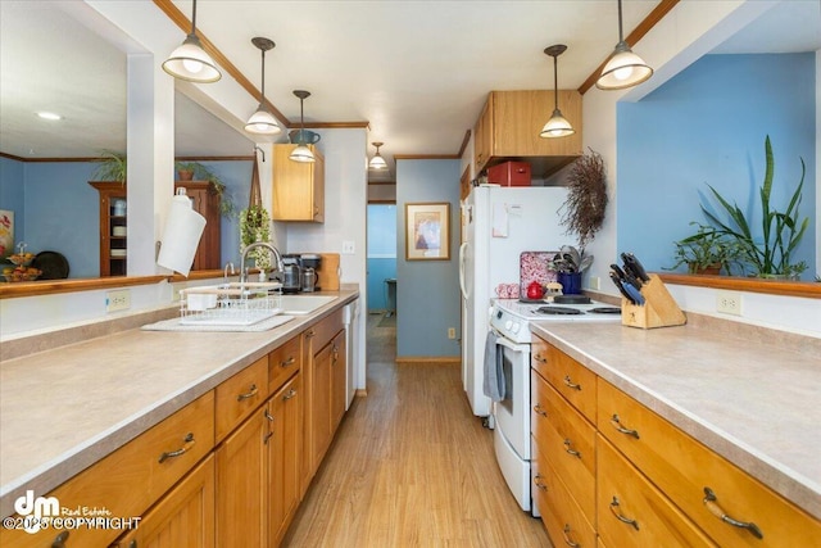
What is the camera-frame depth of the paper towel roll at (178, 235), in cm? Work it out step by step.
Opposite edges: (191, 200), (168, 270)
Actual span across the line of sight ≈ 33.8 cm
Apparent span = sqrt((191 - 168)^2 + (270 - 200)^2) = 74 px
Focal length ≈ 390 px
Distance = focal length * actual span / apparent span = 390 * 33.8 / 74 = 178.1 cm
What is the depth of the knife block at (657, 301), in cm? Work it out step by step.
Opposite edges: (621, 316), (686, 316)
Actual span across the line of sight ≈ 27.7 cm
Apparent span = 686 - 621 = 65 px
Distance = focal length * actual span / apparent span = 390 * 27.7 / 65 = 166.2 cm
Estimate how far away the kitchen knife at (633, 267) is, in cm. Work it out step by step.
Opposite edges: (622, 252), (645, 282)
Actual span across the line of sight ≈ 16.1 cm
Apparent span = sqrt((645 - 622)^2 + (282 - 252)^2) = 38 px
Distance = focal length * actual span / apparent span = 390 * 16.1 / 38 = 165.2 cm
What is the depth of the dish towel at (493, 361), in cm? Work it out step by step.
Opposite edges: (493, 331), (493, 402)
Actual span across the line of sight ≈ 38.8 cm
Apparent span = 402 - 331 = 71 px
Distance = focal length * actual span / apparent span = 390 * 38.8 / 71 = 213.1 cm
